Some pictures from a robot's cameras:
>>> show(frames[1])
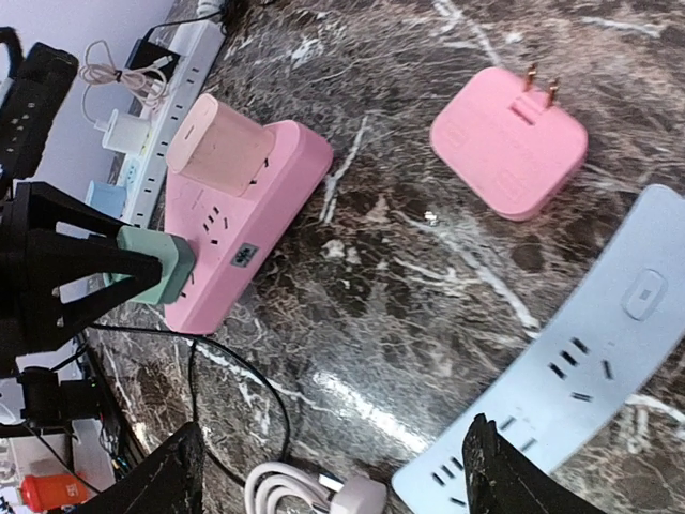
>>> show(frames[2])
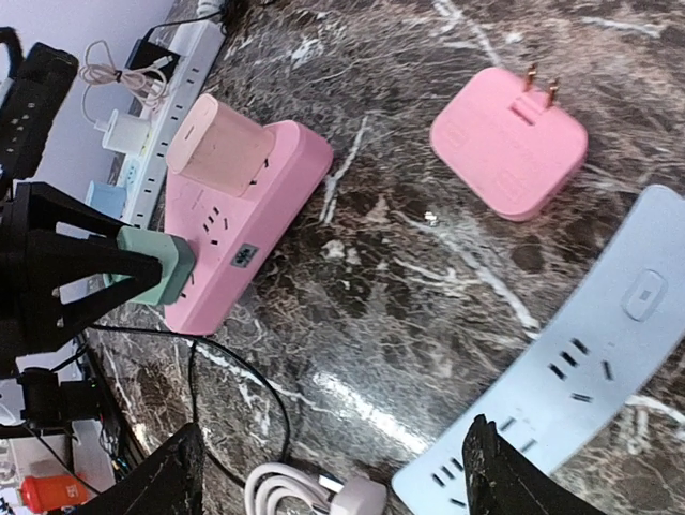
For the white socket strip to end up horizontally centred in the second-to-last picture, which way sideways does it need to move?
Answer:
Left
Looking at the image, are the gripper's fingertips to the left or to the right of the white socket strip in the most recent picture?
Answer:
Left
